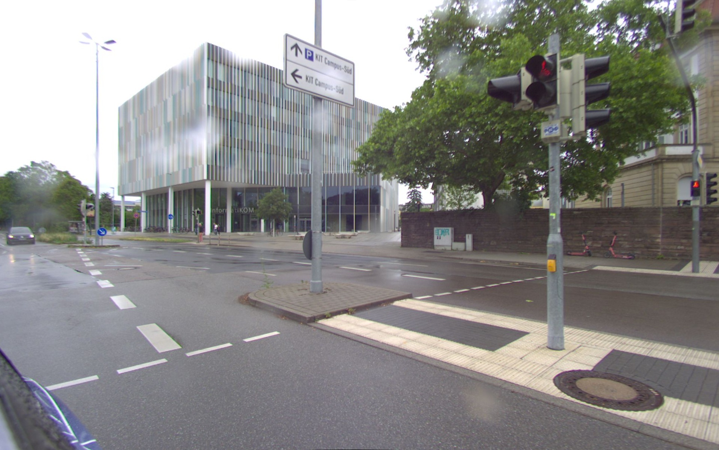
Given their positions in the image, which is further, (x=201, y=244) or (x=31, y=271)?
(x=201, y=244)

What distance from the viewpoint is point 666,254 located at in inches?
641

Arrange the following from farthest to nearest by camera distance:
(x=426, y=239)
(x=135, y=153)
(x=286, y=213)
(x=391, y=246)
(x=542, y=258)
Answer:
(x=135, y=153) > (x=286, y=213) > (x=391, y=246) > (x=426, y=239) > (x=542, y=258)

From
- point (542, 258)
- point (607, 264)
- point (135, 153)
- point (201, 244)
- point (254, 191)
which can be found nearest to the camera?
point (607, 264)

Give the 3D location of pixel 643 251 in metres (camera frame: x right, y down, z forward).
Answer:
(12.99, 1.23, 16.79)

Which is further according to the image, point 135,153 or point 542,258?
point 135,153

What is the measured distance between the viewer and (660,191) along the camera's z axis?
86.2ft

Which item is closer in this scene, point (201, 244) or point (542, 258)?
point (542, 258)

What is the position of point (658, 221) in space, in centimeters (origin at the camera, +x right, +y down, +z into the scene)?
(1338, -8, 1643)

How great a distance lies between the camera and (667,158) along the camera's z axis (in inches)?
1025

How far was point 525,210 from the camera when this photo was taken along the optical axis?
65.4 ft

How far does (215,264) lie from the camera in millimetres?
14631

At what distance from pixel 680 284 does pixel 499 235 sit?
1106 centimetres

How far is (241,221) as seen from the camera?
2664 inches

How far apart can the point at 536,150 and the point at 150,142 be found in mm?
72993

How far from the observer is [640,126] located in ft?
47.8

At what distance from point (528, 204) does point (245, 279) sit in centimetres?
1626

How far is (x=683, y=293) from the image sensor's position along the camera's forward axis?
8078 millimetres

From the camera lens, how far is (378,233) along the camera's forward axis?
63026 millimetres

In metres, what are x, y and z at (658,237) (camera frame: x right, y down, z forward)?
(13.44, 0.58, 16.47)

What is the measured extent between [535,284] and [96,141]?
29659 millimetres

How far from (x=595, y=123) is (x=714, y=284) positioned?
9.86m

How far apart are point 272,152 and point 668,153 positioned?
52657mm
